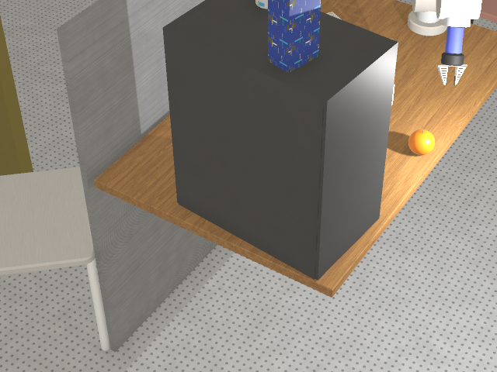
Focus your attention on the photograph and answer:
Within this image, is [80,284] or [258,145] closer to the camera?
[258,145]

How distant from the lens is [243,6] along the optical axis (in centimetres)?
235.1

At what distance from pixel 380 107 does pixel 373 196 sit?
0.29 metres

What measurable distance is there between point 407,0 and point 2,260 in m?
2.74

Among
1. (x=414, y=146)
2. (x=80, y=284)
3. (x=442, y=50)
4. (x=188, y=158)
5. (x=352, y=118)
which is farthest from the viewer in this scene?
(x=80, y=284)

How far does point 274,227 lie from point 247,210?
8.7 centimetres

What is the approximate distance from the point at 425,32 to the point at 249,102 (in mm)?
1217

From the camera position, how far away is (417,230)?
3.66 meters

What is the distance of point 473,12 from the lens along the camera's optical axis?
2717 millimetres

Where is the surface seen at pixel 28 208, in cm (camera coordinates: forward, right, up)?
(310.4, -70.2, -7.3)

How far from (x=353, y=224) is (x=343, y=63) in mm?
485

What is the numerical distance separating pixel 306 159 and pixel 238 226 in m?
0.39

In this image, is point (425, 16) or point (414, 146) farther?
point (425, 16)

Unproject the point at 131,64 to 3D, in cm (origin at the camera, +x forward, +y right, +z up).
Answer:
(271.4, -32.6, 33.9)

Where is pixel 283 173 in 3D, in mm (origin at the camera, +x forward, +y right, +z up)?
(2289, 83, 28)

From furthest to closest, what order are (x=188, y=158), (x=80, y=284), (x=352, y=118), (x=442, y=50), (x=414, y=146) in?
(x=80, y=284)
(x=442, y=50)
(x=414, y=146)
(x=188, y=158)
(x=352, y=118)

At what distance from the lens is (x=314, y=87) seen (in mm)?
2104

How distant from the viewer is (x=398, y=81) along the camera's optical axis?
3.06 meters

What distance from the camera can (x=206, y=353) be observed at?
10.633 feet

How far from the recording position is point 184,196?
2.62 meters

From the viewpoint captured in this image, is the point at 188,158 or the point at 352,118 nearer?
the point at 352,118

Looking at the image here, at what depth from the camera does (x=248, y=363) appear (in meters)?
3.21

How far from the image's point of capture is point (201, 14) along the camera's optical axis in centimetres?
232.8
